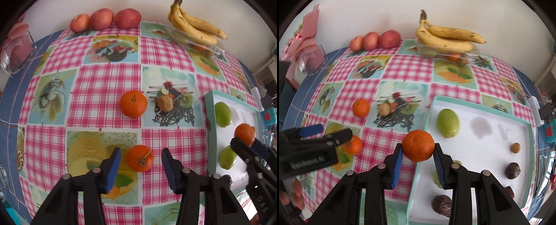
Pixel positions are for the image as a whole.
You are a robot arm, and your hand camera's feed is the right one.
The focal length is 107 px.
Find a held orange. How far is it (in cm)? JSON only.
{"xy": [418, 145], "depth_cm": 10.0}
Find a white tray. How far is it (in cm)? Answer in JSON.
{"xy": [478, 152], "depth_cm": 17.1}
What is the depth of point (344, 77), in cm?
25.4
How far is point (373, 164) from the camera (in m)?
0.17
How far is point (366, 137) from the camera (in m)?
0.19
